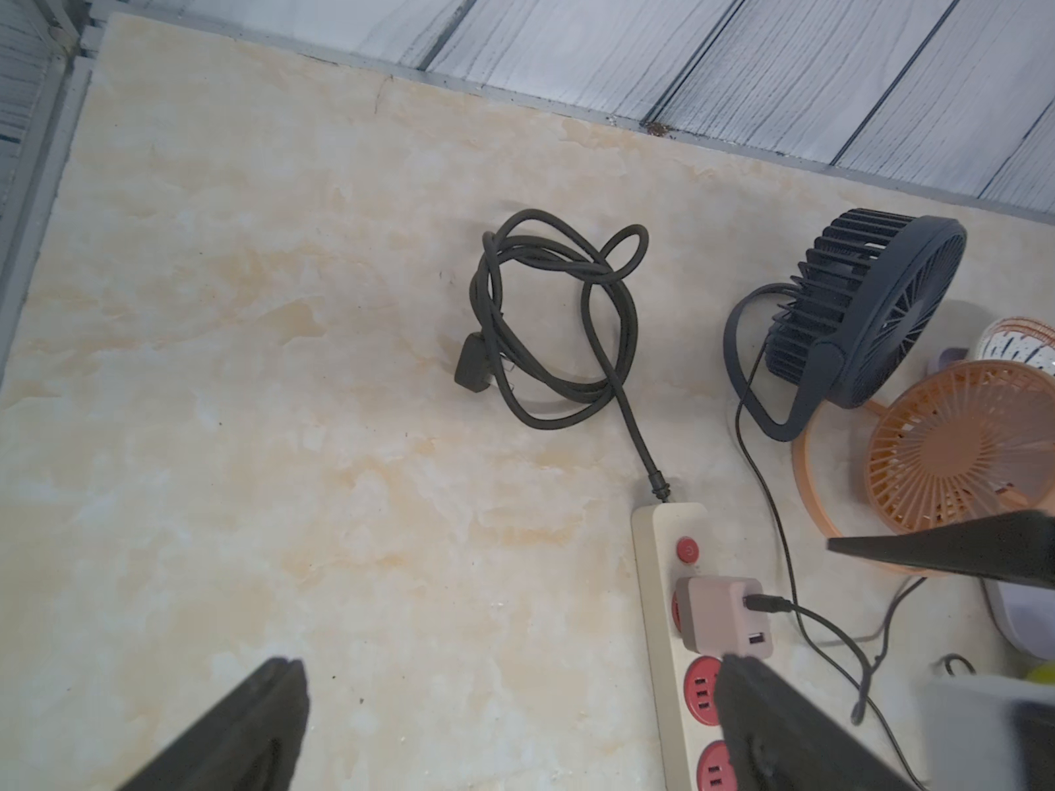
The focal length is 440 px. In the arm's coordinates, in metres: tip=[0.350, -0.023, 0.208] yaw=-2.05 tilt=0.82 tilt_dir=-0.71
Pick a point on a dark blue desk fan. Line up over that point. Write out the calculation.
Dark blue desk fan: at (870, 308)
Spot straight below the gripper: (422, 605)
Offset right in the image ≈ 0.252 m
Offset up in the image ≈ 0.161 m
Image right, in the arm's axes = (cos(yaw), sin(yaw)) = (cos(-2.05), sin(-2.05)) = (-0.461, -0.887)
Image up, in the arm's axes = (-sin(yaw), cos(yaw)) = (0.887, -0.461)
Move = offset right × image right + offset up × image up = 0.252 × (-0.461, -0.887) + 0.161 × (0.887, -0.461) = (0.027, -0.298) m
Goal = tip + move = (0.350, -0.023) + (0.027, -0.298) = (0.377, -0.321) m
Length of the move = √(0.027² + (-0.298)²) = 0.299 m
Lined up to begin with (within 0.02 m)? 0.299 ≥ 0.02, so no
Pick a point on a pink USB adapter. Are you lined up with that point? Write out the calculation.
Pink USB adapter: at (721, 613)
Spot straight below the gripper: (422, 605)
Offset right in the image ≈ 0.162 m
Offset up in the image ≈ -0.002 m
Image right, in the arm's axes = (cos(yaw), sin(yaw)) = (cos(-2.05), sin(-2.05)) = (-0.461, -0.887)
Image up, in the arm's axes = (-sin(yaw), cos(yaw)) = (0.887, -0.461)
Move = offset right × image right + offset up × image up = 0.162 × (-0.461, -0.887) + (-0.002) × (0.887, -0.461) = (-0.076, -0.143) m
Goal = tip + move = (0.350, -0.023) + (-0.076, -0.143) = (0.274, -0.166) m
Length of the move = √((-0.076)² + (-0.143)²) = 0.162 m
Lined up (within 0.02 m)? 0.162 ≥ 0.02, so no
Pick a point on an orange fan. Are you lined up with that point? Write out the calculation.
Orange fan: at (980, 451)
Spot straight below the gripper: (422, 605)
Offset right in the image ≈ 0.343 m
Offset up in the image ≈ 0.087 m
Image right, in the arm's axes = (cos(yaw), sin(yaw)) = (cos(-2.05), sin(-2.05)) = (-0.461, -0.887)
Image up, in the arm's axes = (-sin(yaw), cos(yaw)) = (0.887, -0.461)
Move = offset right × image right + offset up × image up = 0.343 × (-0.461, -0.887) + 0.087 × (0.887, -0.461) = (-0.081, -0.344) m
Goal = tip + move = (0.350, -0.023) + (-0.081, -0.344) = (0.269, -0.367) m
Length of the move = √((-0.081)² + (-0.344)²) = 0.353 m
Lined up (within 0.02 m)? 0.353 ≥ 0.02, so no
